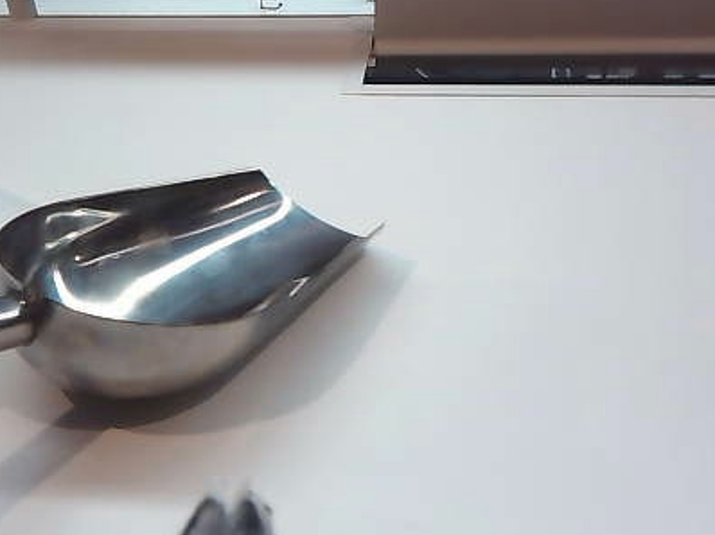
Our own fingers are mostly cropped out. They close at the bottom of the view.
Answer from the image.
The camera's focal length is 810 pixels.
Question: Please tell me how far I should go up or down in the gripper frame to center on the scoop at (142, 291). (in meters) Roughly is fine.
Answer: down 0.14 m

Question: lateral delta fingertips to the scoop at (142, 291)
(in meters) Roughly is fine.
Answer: left 0.06 m

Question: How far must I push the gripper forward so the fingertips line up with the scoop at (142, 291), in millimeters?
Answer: 217 mm

